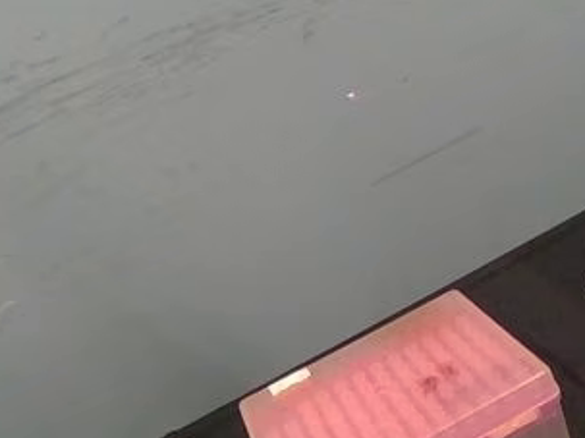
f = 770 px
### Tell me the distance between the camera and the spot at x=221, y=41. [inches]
24.3 inches.

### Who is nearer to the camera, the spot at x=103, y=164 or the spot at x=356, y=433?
The spot at x=356, y=433.

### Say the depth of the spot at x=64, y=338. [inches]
26.2 inches.

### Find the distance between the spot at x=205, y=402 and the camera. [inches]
28.0 inches.

